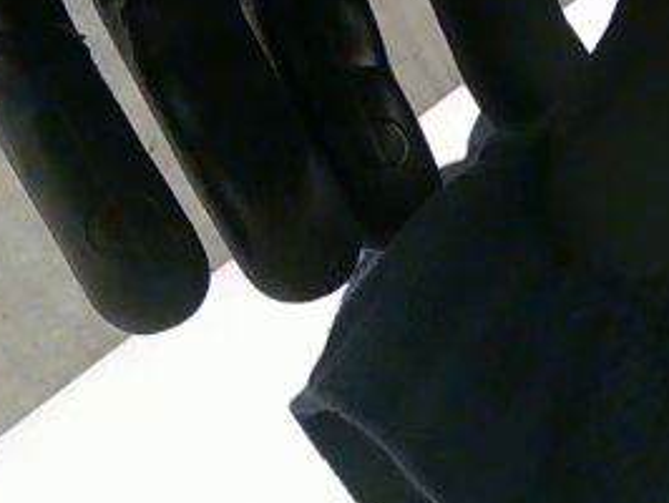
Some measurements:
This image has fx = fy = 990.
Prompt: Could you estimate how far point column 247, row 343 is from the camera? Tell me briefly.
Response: Roughly 602 millimetres.

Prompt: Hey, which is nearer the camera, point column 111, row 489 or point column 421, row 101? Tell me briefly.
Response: Point column 111, row 489 is closer to the camera.

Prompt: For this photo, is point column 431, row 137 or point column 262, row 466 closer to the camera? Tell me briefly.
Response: Going with point column 262, row 466.

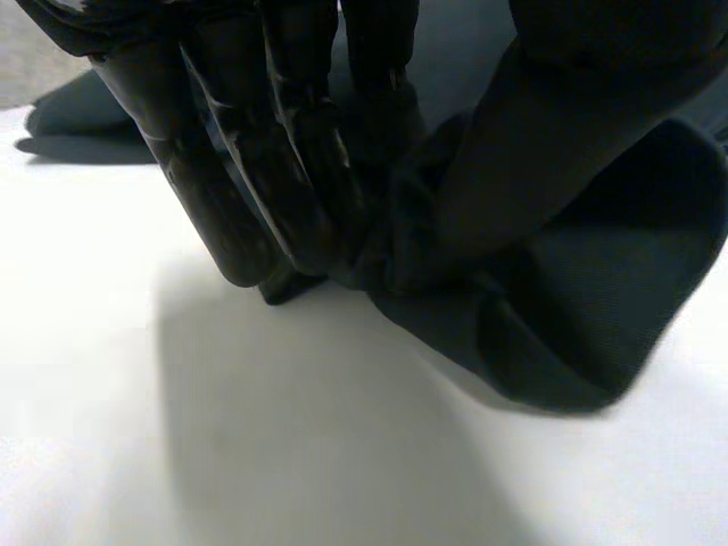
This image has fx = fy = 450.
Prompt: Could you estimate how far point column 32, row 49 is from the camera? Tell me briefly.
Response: Roughly 512 millimetres.

